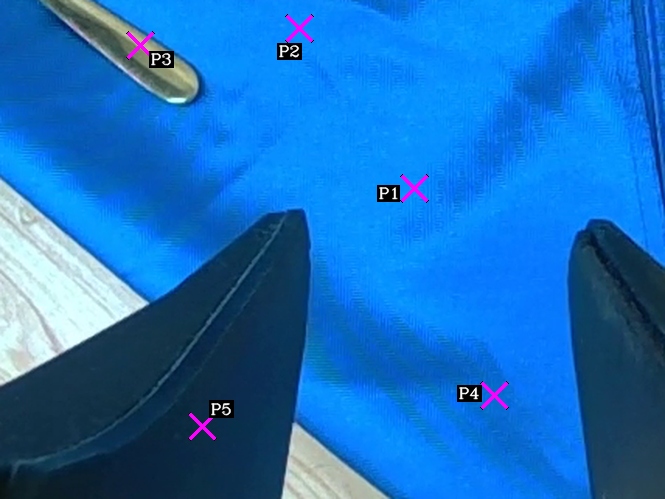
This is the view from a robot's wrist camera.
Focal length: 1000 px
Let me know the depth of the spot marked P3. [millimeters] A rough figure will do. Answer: 258 millimetres
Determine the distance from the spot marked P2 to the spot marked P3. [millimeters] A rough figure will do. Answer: 41 millimetres
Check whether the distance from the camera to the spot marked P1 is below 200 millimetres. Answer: nope
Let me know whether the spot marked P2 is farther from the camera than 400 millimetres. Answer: nope
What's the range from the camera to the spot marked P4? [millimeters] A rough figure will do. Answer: 249 millimetres
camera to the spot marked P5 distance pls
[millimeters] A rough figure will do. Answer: 95 millimetres
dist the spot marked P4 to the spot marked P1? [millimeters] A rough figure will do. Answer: 54 millimetres
